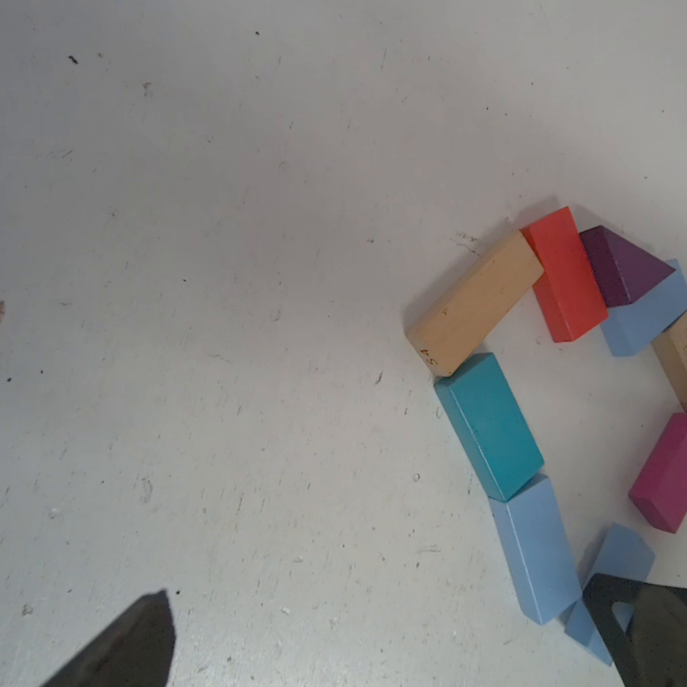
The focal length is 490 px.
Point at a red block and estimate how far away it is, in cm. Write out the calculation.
Location: (567, 291)
Edge pixels: (541, 219), (583, 334)
Span in pixels = √((583 - 541)² + (334 - 219)²) = 122 px
Real span ≈ 6.1 cm
Depth = focal length × real span / span in pixels = 490 × 6.1 / 122 = 24.5 cm
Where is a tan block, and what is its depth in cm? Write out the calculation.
Location: (455, 324)
Edge pixels: (457, 282), (497, 323)
Span in pixels = √((497 - 457)² + (323 - 282)²) = 57 px
Real span ≈ 2.8 cm
Depth = focal length × real span / span in pixels = 490 × 2.8 / 57 = 24.1 cm
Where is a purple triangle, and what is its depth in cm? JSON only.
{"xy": [626, 266], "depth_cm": 25.5}
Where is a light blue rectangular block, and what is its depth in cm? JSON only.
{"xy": [626, 556], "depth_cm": 26.2}
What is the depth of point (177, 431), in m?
0.188
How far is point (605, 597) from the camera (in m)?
0.238
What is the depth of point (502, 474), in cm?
23.0
